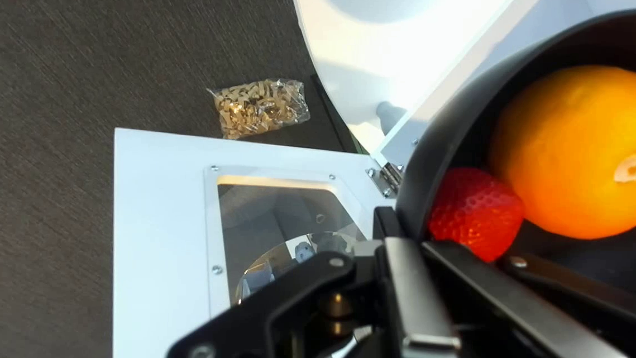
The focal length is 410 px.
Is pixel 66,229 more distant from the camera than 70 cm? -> Yes
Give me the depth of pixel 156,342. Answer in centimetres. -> 20.6 cm
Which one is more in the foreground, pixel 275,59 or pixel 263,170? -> Pixel 263,170
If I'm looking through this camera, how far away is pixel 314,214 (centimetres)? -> 34.2 cm
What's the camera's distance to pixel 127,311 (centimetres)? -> 21.3 cm
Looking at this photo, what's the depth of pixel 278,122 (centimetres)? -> 125.5 cm
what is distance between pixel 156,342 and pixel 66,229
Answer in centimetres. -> 136.4 cm
